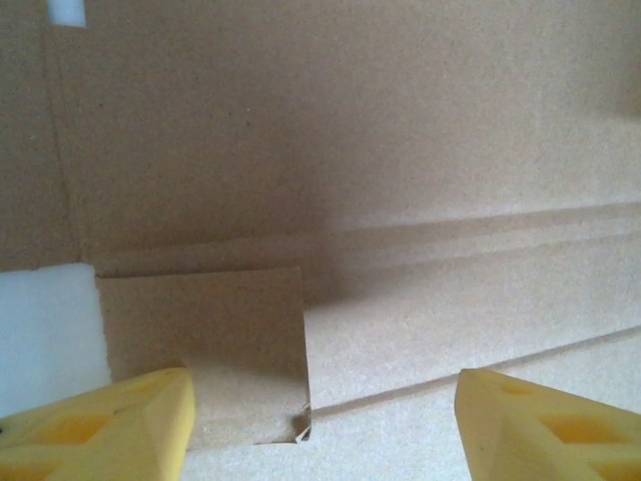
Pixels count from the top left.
Query: The cardboard at pixel (230, 326) — how much sideways and how much up or down to line up?
Result: left 2.3 centimetres and up 1.0 centimetres
Query: Quick check: fingertips to the cardboard at pixel (230, 326), along the approach axis, how far?
Result: 1.0 centimetres
